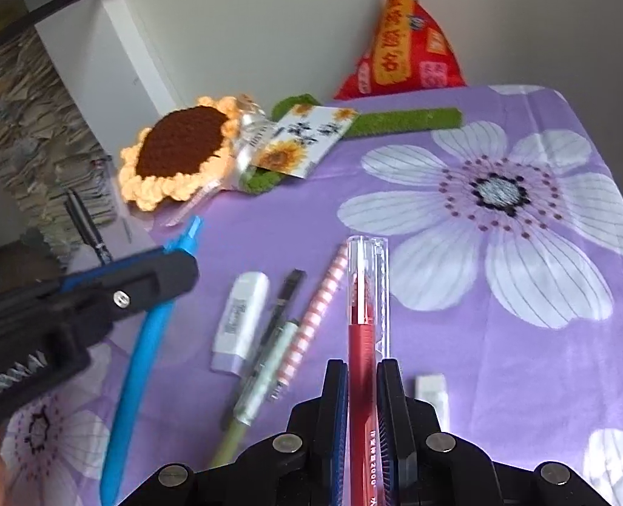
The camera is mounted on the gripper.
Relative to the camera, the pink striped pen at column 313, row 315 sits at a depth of 24 cm.
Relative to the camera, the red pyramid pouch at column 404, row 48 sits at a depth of 45 cm.
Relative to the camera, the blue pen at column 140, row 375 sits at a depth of 13 cm.
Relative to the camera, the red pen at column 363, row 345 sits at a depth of 12 cm.
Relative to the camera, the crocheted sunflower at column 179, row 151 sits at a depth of 39 cm.
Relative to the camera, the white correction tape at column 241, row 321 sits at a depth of 25 cm.
